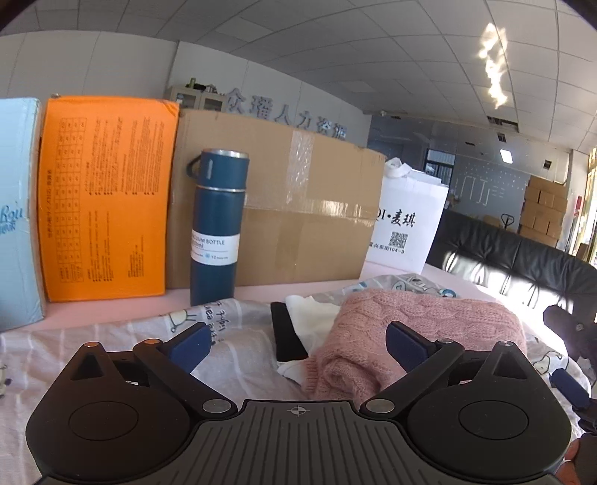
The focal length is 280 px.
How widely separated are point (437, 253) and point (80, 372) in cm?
184.0

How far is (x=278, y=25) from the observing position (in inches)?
94.07

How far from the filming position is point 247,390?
0.793 ft

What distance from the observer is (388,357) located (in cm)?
21.1

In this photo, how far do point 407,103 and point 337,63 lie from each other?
1.706 metres

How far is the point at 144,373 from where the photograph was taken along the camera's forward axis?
7.9 cm

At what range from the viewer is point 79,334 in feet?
0.790

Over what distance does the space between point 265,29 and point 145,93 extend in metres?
1.785

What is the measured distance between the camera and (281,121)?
4419 mm

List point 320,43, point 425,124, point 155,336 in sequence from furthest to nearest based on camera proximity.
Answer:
point 425,124
point 320,43
point 155,336

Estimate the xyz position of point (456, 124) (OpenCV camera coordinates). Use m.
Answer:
(2.976, -2.525, 4.257)

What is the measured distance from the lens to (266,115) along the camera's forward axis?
4.179 meters

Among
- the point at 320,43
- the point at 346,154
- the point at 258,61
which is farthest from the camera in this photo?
the point at 258,61

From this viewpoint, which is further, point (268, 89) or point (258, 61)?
point (268, 89)

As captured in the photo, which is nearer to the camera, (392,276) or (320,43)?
(392,276)

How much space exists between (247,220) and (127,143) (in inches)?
8.78

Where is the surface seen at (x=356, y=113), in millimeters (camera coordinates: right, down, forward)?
(1239, -3098, 5384)

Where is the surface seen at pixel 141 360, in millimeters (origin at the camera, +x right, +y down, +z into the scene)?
(-53, 35, 78)

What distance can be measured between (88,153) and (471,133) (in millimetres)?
6057

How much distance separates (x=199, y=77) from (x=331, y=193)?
3968 millimetres

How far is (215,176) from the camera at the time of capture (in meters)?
0.316

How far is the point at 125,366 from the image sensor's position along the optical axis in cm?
7.8

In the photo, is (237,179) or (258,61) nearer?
(237,179)
